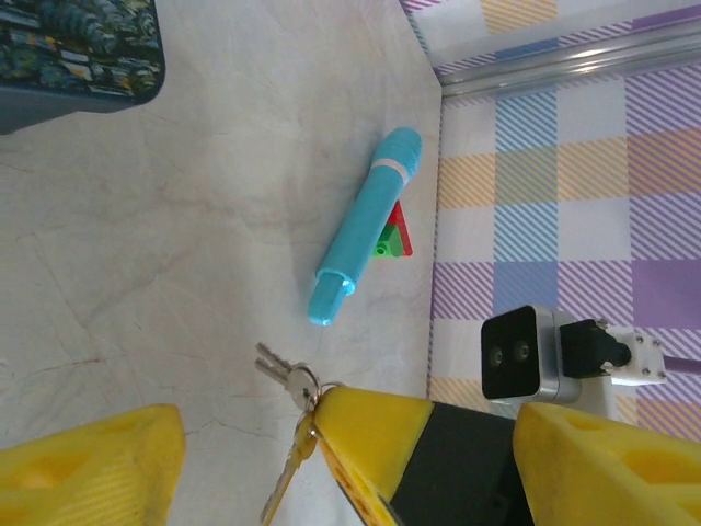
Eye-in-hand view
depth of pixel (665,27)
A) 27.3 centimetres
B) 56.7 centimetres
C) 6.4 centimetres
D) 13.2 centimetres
B) 56.7 centimetres
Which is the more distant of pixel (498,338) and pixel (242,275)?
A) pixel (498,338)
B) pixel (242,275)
B) pixel (242,275)
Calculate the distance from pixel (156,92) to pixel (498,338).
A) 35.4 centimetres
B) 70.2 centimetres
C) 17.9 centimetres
C) 17.9 centimetres
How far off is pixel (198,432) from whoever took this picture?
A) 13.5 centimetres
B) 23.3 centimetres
B) 23.3 centimetres
